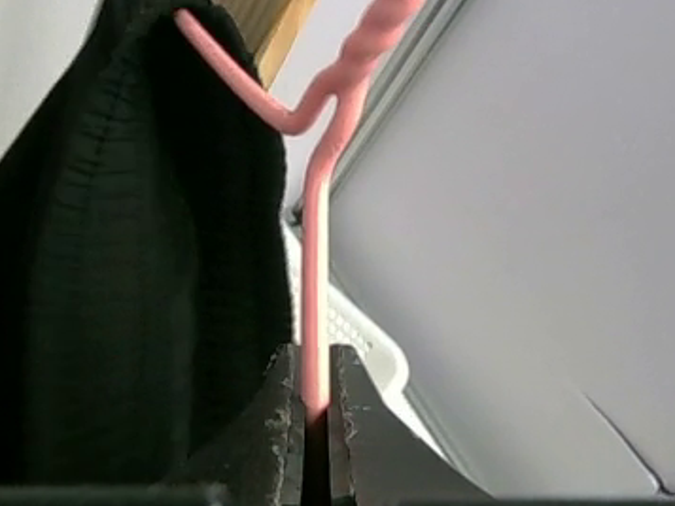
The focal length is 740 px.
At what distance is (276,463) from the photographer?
85mm

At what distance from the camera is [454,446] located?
37.24 inches

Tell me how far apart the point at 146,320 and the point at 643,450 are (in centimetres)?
69.7

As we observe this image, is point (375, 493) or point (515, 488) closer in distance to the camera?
point (375, 493)

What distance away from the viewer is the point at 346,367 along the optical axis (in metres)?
0.125

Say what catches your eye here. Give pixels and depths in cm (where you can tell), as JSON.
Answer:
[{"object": "black shorts", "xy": [123, 265], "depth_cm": 21.1}, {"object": "pink hanger wire", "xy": [318, 284]}]

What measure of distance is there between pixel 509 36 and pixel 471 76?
0.207 feet

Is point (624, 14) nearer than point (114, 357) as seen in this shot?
No

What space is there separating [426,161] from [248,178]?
0.702m

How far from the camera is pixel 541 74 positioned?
0.776 m

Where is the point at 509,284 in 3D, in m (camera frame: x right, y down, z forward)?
(0.197, 0.035, 0.853)

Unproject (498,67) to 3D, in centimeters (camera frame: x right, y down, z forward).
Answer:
(17.5, -20.4, 81.0)

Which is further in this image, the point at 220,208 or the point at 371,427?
the point at 220,208

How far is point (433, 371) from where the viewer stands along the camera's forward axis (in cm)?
95.6

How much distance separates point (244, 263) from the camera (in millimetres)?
229

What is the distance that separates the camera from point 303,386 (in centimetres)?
11.5

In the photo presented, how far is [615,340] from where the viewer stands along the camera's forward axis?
2.534 feet

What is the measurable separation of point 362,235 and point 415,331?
14.9cm
